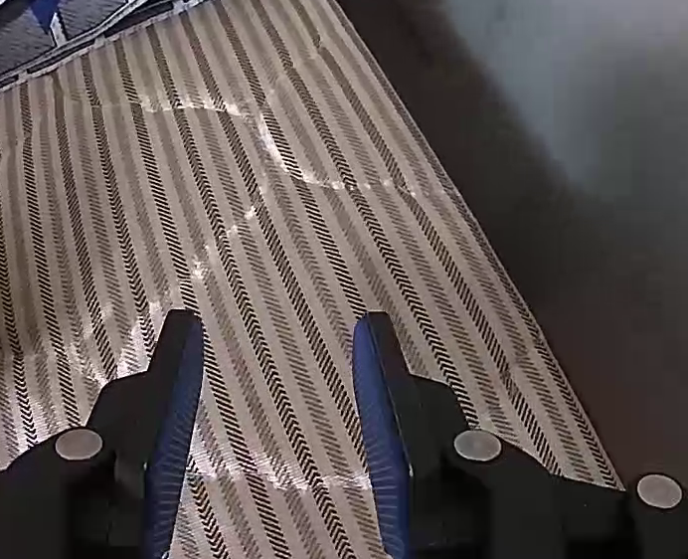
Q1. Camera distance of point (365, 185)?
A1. approximately 210 millimetres

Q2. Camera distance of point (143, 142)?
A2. approximately 220 millimetres

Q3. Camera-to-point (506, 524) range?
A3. approximately 70 millimetres

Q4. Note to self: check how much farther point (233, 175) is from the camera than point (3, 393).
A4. approximately 33 millimetres

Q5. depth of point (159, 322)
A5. approximately 191 millimetres

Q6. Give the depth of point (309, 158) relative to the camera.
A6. approximately 215 millimetres

